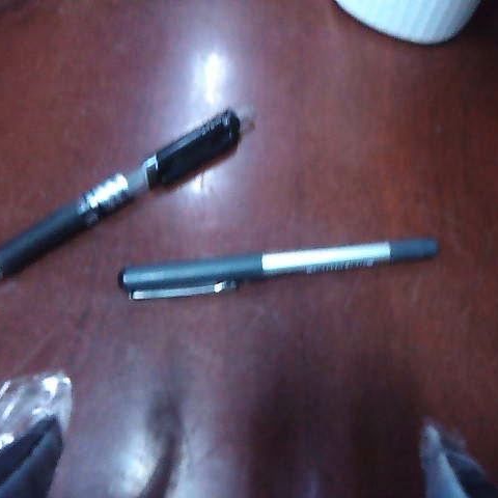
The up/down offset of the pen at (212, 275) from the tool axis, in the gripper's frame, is 2.4 cm down.
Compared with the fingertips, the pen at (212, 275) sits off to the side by 2.3 cm left.
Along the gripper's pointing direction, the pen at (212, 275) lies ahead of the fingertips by 10.1 cm.
